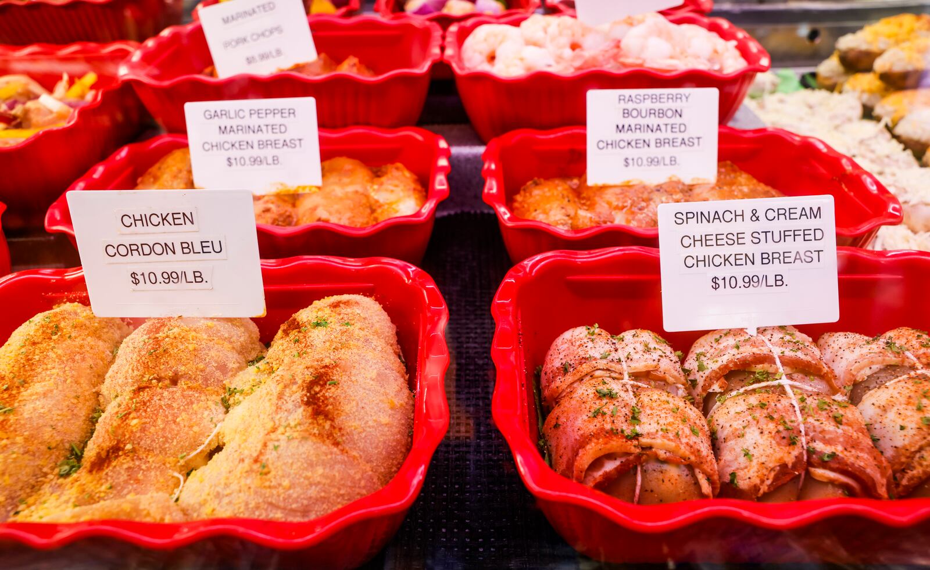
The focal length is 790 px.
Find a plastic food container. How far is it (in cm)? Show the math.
Position in the image: (736, 145)
Edges: (486, 186), (881, 186)
Size in pixels = 881 - 486 = 395 px
Real size ≈ 22.6 cm
Distance = focal length * real size / size in pixels = 790 * 22.6 / 395 = 45.2 cm
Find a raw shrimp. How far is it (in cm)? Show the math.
Position in the image: (489, 46)
Edges: (462, 60), (519, 30)
Size in pixels = sqrt((519 - 462)^2 + (60 - 30)^2) = 64 px
Real size ≈ 4.0 cm
Distance = focal length * real size / size in pixels = 790 * 4.0 / 64 = 49.4 cm
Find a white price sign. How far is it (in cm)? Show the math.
Position in the image: (168, 253)
Edges: (77, 238), (260, 266)
Size in pixels = sqrt((260 - 77)^2 + (266 - 238)^2) = 185 px
Real size ≈ 8.2 cm
Distance = focal length * real size / size in pixels = 790 * 8.2 / 185 = 35.0 cm
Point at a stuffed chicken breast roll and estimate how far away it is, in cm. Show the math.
Position in the image: (151, 420)
Edges: (70, 520), (228, 320)
Size in pixels = sqrt((228 - 70)^2 + (520 - 320)^2) = 255 px
Real size ≈ 10.4 cm
Distance = focal length * real size / size in pixels = 790 * 10.4 / 255 = 32.2 cm
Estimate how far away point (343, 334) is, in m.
0.351
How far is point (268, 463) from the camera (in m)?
0.302
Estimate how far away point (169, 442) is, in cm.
32.0
